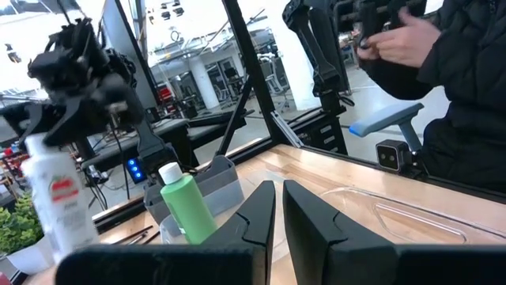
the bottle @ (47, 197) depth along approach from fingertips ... 17 cm
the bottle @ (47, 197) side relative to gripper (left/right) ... Left
